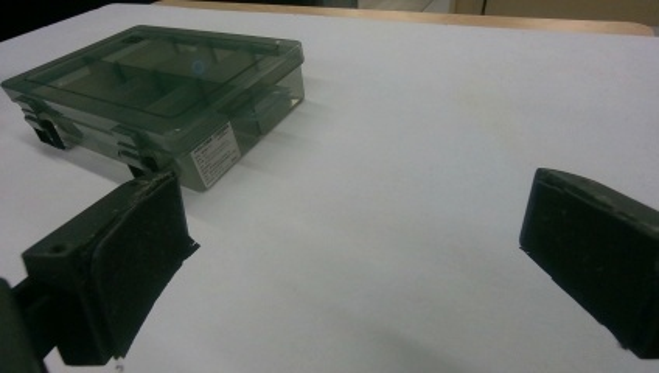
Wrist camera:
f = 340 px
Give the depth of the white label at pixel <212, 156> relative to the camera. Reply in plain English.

The distance between the camera and the white label at pixel <212, 156> comes out to 0.209 metres.

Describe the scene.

A translucent green compartment box with black latches sits at the left on a white surface. Two dark gripper fingers reach in from the left and right edges, with nothing between them. A light wood-coloured edge shows in the background.

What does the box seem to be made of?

Translucent green plastic

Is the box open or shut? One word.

Shut

